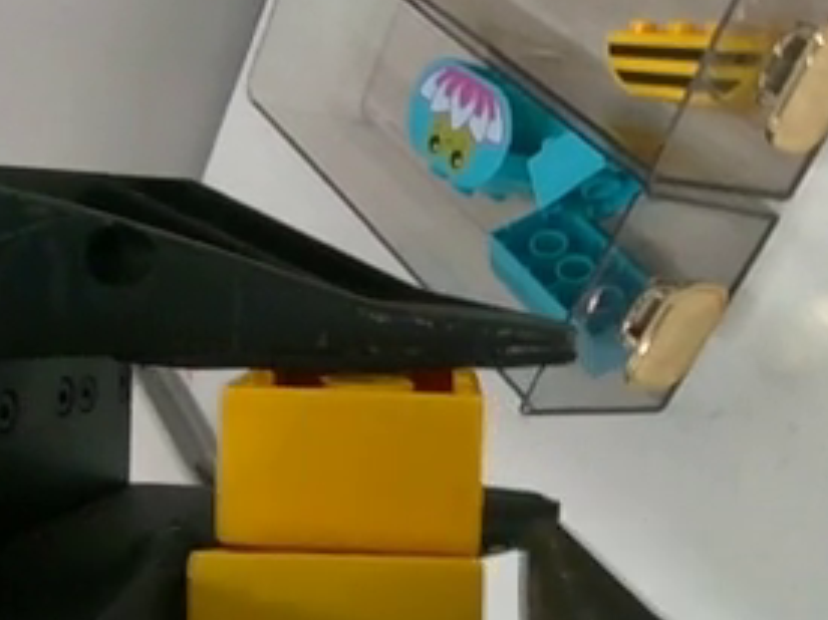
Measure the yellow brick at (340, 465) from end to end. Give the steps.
Physical size ≈ 3.0 cm
Edge pixels: (221, 465), (480, 465)
Size in the image = 480 − 221 = 259 px
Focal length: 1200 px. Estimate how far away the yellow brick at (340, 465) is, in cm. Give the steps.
Distance = focal length × physical size ÷ size in the image = 1200 × 3.0 ÷ 259 = 13.9 cm
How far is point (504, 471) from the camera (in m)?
0.465
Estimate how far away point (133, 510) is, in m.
0.200
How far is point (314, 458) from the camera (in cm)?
14.1
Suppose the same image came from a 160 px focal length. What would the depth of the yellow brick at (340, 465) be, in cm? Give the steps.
Distance = focal length × physical size ÷ size in the image = 160 × 3.0 ÷ 259 = 1.9 cm
